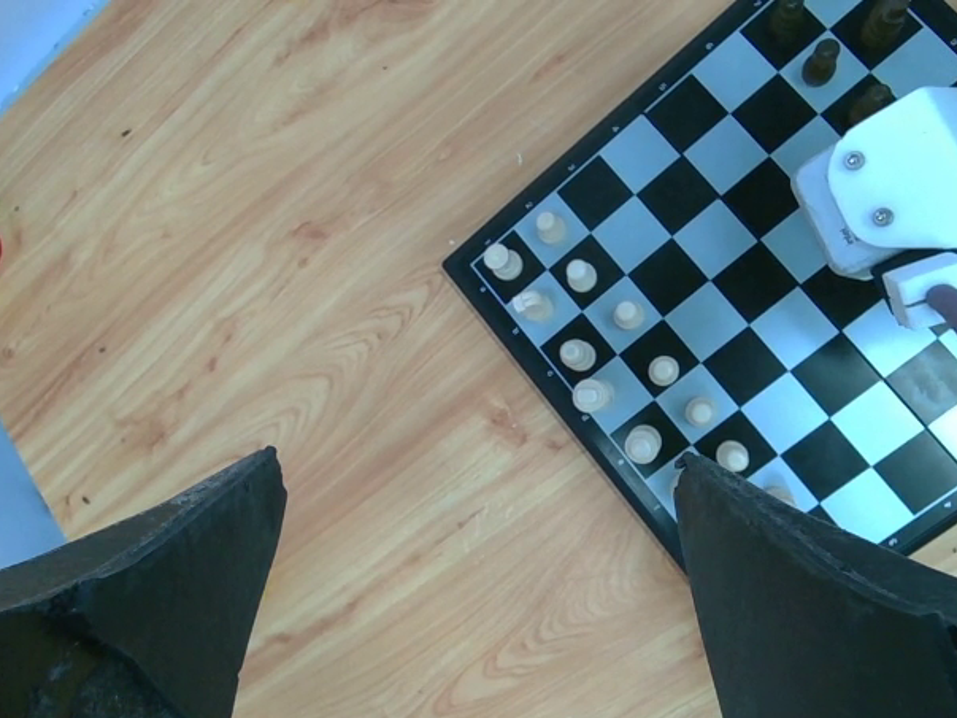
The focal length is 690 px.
Is the gripper currently to the right of the dark pawn seen at (821, 64), so that it must move left? Yes or no?
No.

I need to line up with the board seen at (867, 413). How far sideways?
197 mm right.

After a 400 mm push forward along its pointing axis, is the end effector still shy of the dark pawn seen at (821, 64)? Yes or no?
No.

